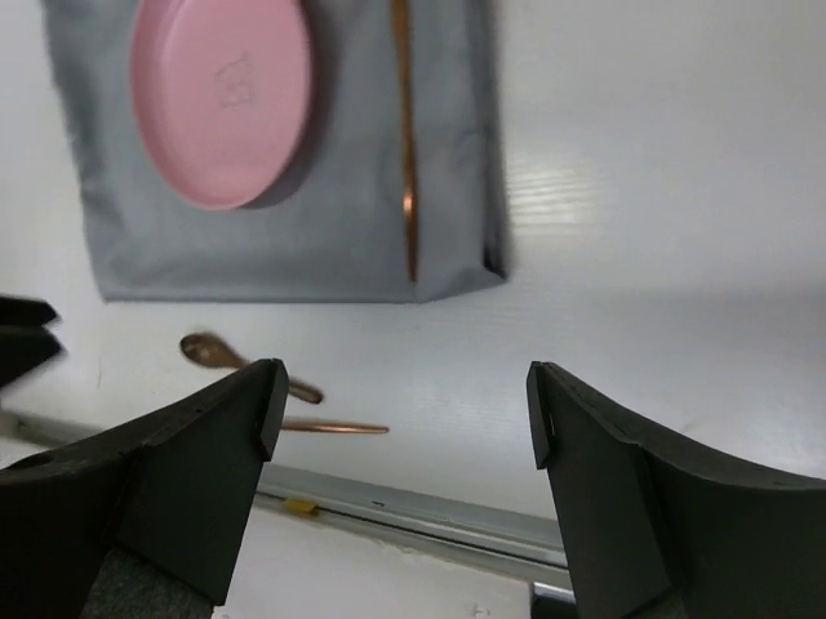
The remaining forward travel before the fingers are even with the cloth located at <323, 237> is 0.22 m.
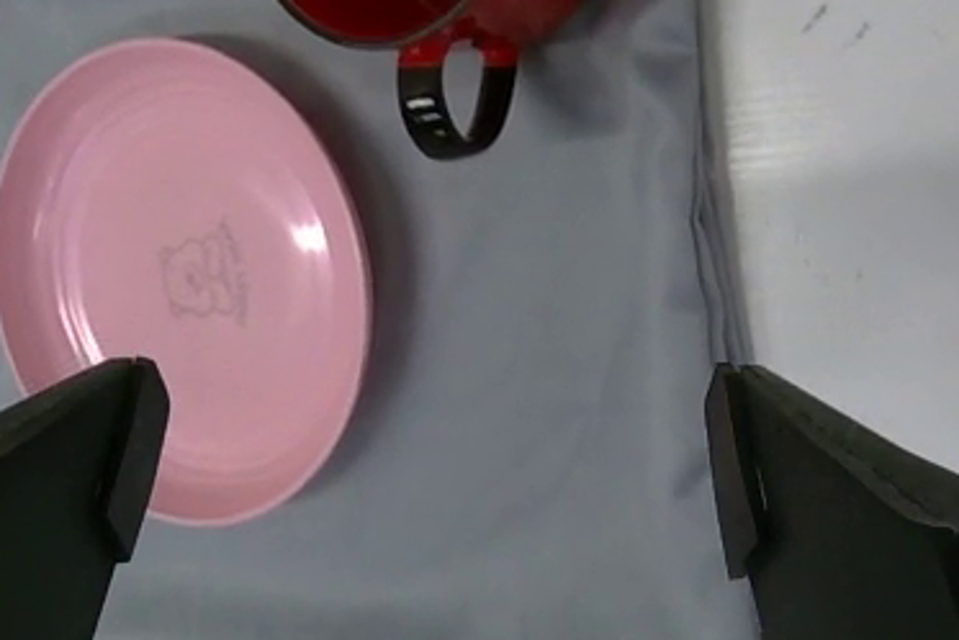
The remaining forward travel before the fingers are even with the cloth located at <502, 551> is 0.08 m.
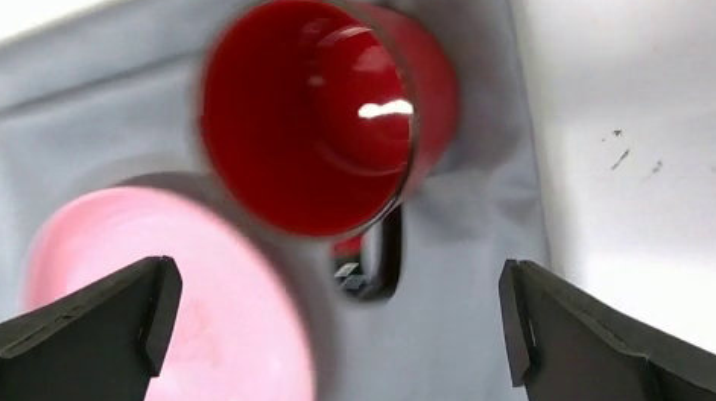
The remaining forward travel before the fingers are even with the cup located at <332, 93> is 0.14 m.
